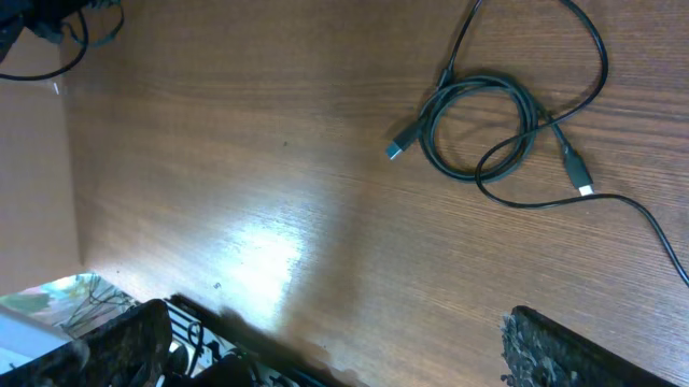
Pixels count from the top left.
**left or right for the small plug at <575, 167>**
right

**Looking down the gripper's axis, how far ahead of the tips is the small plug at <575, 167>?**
about 170 millimeters

